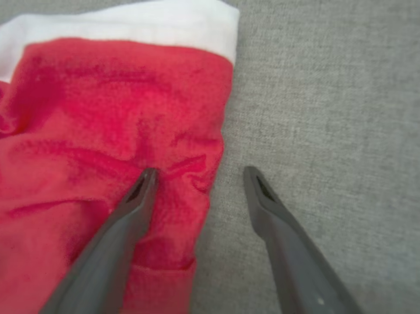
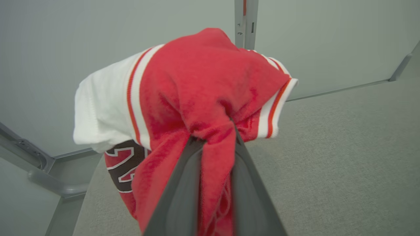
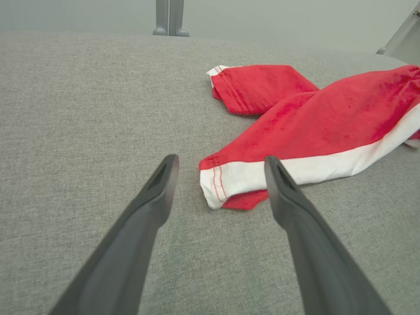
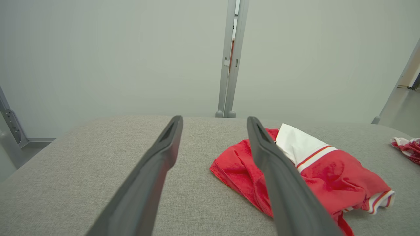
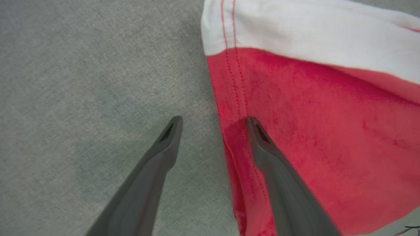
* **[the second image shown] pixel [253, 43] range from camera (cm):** 61.3
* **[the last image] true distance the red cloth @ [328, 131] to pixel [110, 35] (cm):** 16.3
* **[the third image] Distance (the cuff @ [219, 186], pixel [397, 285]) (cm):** 17.4
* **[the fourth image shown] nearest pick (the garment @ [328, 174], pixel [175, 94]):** garment @ [328, 174]
